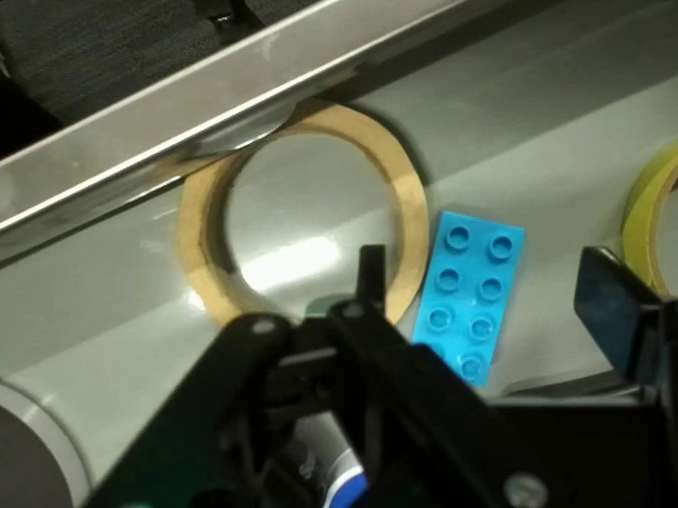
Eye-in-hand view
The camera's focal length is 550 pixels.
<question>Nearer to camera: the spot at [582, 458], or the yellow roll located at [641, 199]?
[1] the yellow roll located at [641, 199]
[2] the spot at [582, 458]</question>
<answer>[2] the spot at [582, 458]</answer>
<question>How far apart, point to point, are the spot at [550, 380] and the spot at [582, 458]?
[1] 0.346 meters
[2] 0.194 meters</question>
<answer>[2] 0.194 meters</answer>
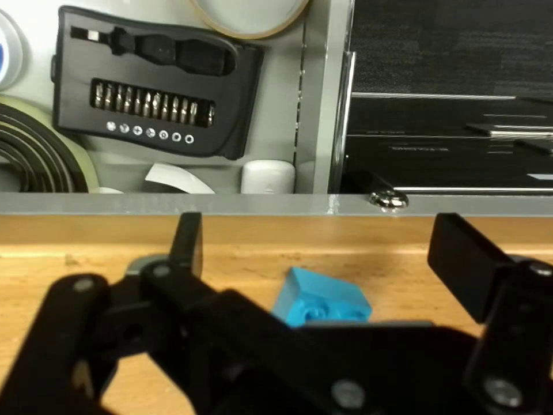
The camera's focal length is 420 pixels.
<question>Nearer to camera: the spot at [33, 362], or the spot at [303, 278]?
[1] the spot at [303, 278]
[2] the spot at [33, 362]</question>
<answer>[2] the spot at [33, 362]</answer>
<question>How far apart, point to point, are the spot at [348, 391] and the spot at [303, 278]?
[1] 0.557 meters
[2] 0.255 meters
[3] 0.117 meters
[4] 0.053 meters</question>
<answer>[3] 0.117 meters</answer>
